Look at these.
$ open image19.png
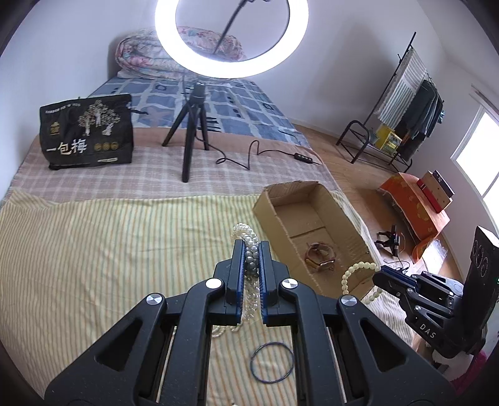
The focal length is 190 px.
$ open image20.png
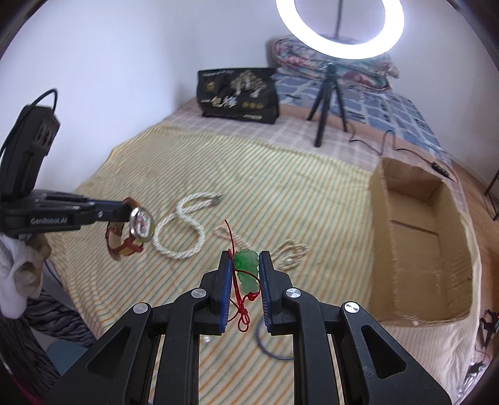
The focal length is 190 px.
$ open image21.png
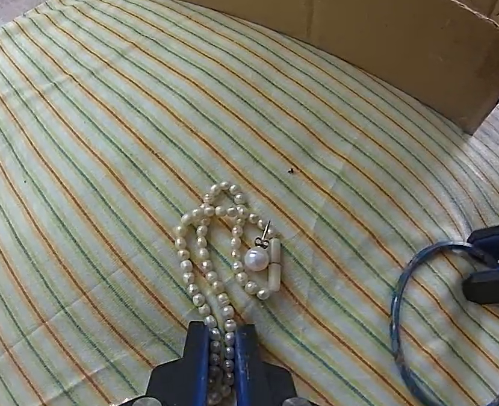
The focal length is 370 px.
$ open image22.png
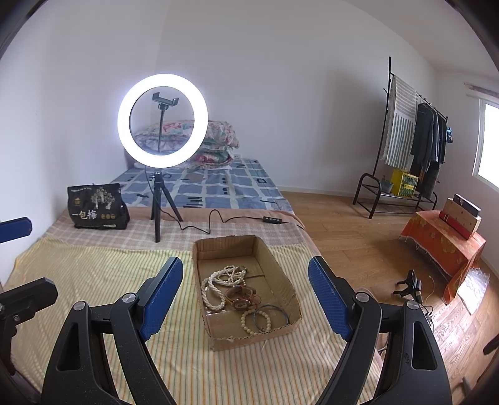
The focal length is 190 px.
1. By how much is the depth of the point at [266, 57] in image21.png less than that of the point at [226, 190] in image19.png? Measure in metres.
0.23 m.
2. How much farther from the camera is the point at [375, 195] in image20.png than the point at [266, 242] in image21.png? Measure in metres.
0.13 m.
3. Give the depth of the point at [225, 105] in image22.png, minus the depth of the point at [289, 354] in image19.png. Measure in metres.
1.31 m.
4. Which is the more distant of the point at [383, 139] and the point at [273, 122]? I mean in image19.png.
The point at [383, 139].
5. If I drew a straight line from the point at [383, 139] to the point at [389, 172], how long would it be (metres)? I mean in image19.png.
0.72 m.
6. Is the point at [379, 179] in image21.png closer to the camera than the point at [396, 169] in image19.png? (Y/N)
Y.
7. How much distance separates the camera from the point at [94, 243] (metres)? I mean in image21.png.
0.13 m.
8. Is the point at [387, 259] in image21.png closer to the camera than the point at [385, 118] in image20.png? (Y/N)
Y.
